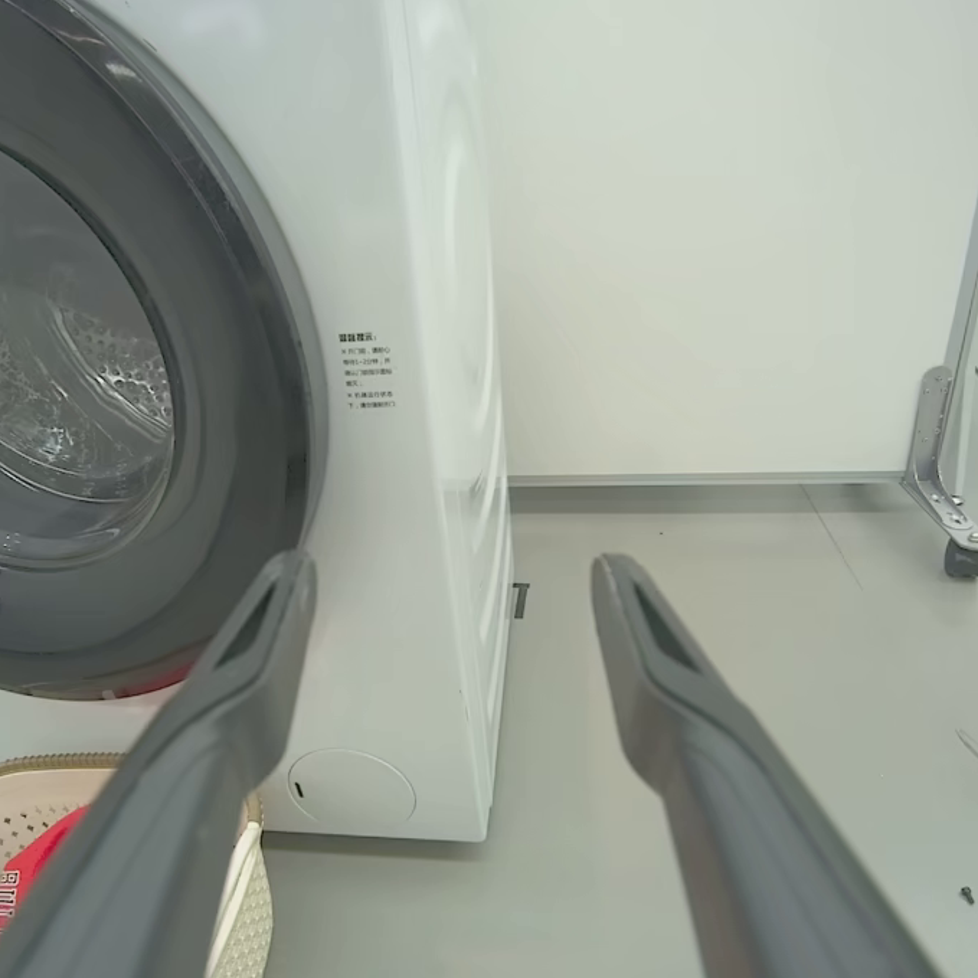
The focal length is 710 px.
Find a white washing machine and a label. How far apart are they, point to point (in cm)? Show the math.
White washing machine: pixel (43, 241), depth ≈ 39.8 cm
Label: pixel (363, 349), depth ≈ 38.6 cm
Difference across the image ≈ 19.2 cm
Depth difference = 39.8 - 38.6 = 1.2 cm
Distance = √(difference across the image² + depth difference²) = √(19.2² + 1.2²) = 19.2 cm
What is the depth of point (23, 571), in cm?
46.9
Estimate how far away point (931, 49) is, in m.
0.74
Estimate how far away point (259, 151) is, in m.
0.34
